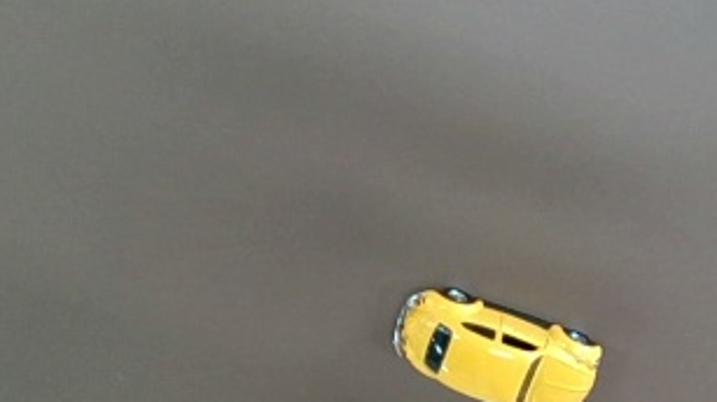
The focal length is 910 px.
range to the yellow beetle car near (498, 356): 18.1 in
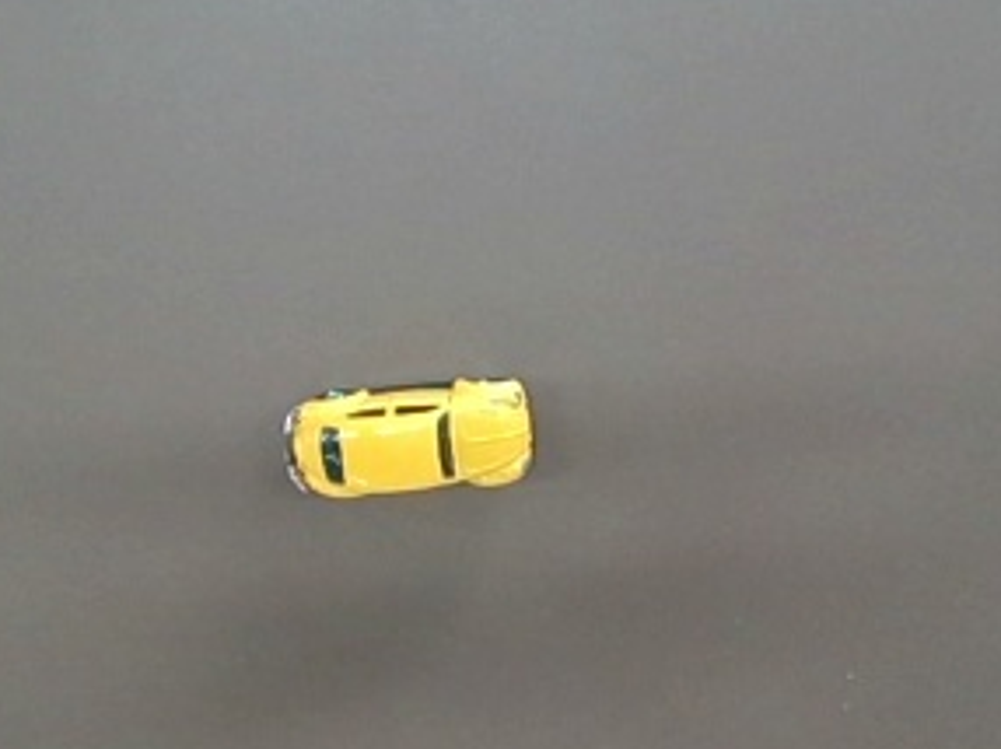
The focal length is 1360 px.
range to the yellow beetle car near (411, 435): 23.0 in
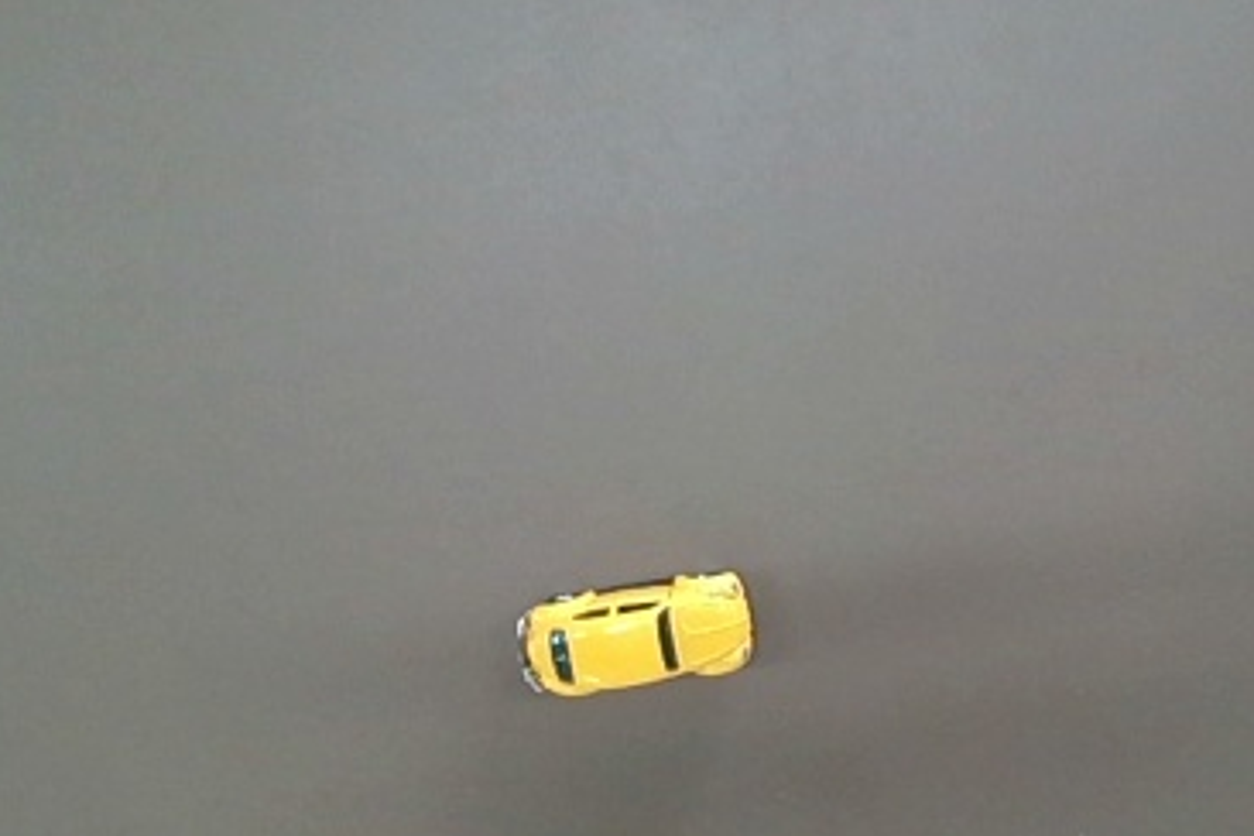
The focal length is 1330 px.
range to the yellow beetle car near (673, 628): 24.1 in
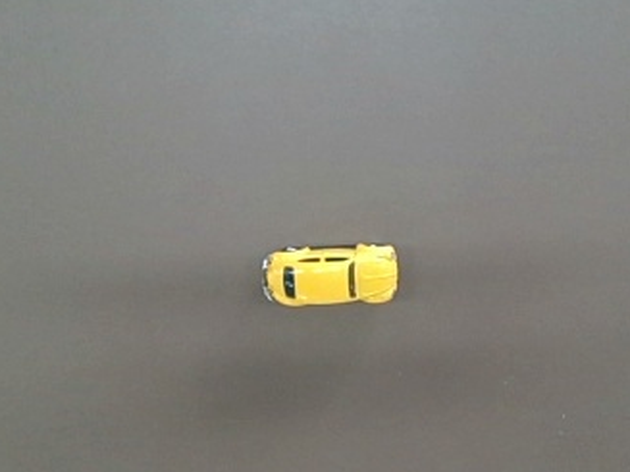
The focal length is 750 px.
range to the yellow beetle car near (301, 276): 23.3 in
